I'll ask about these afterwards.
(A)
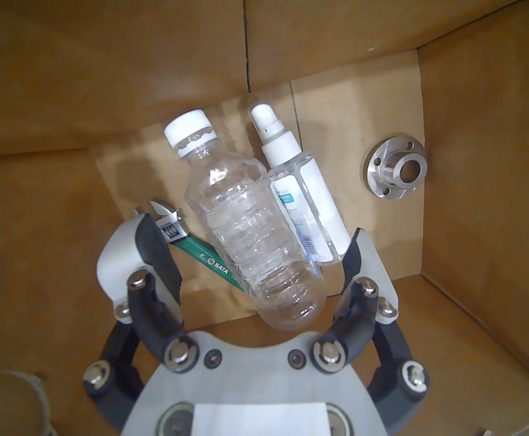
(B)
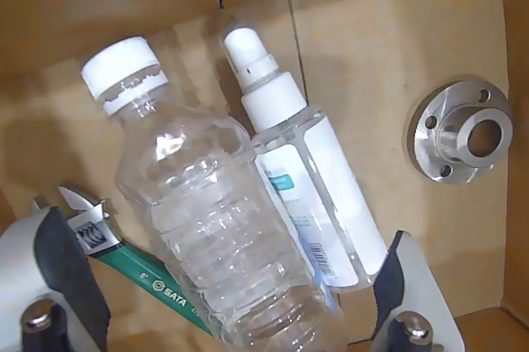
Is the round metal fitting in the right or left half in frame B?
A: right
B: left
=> A
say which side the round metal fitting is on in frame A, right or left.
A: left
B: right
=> B
